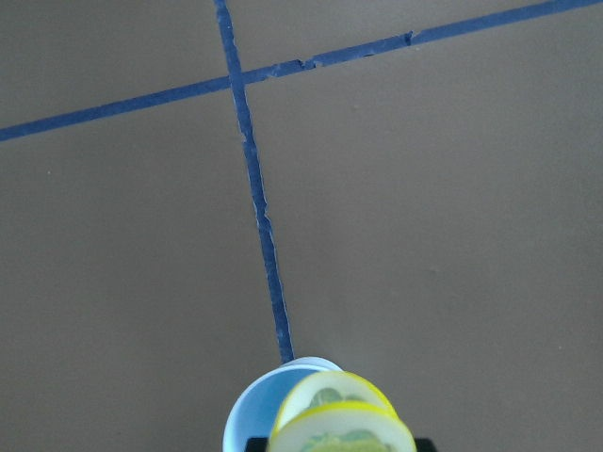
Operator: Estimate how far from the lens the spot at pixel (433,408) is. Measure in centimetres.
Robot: 28.3 centimeters
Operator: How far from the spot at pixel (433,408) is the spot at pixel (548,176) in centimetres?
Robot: 17.3 centimeters
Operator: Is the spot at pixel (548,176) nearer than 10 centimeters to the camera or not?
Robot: no
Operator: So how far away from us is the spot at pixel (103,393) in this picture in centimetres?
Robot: 30.2 centimeters
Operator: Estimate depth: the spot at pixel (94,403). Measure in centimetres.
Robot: 30.2 centimeters
